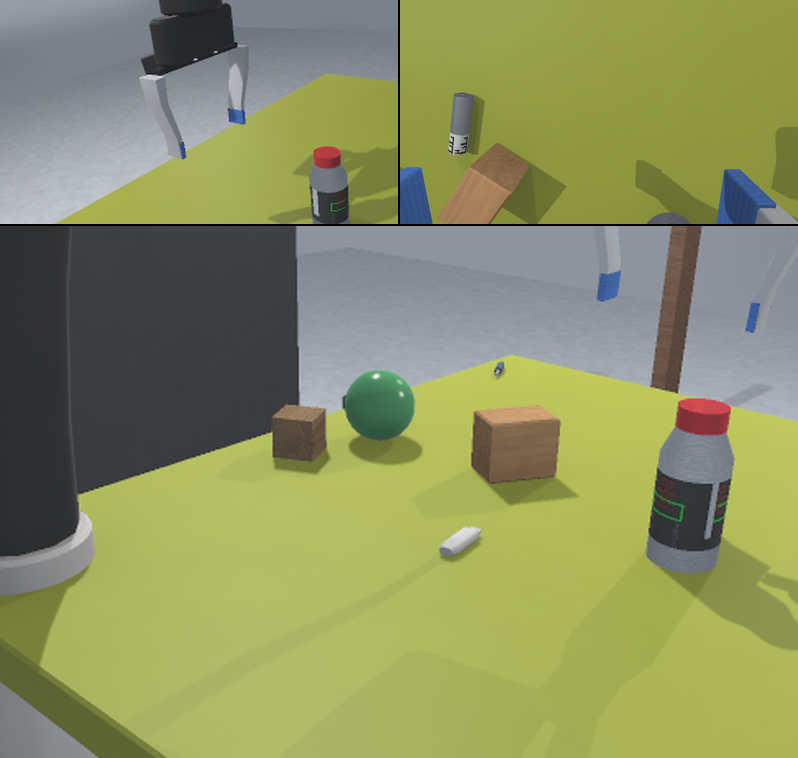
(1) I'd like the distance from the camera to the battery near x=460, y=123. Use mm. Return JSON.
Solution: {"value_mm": 206}
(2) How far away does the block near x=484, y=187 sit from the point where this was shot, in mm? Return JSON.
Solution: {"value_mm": 183}
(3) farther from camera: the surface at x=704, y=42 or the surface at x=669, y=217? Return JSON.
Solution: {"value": "surface at x=669, y=217"}
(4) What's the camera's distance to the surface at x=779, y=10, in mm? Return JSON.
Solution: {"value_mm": 184}
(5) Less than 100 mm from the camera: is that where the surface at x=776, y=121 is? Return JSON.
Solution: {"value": false}
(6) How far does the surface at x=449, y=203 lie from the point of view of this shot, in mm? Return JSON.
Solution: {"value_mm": 188}
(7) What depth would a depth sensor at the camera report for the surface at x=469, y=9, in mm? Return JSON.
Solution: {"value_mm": 195}
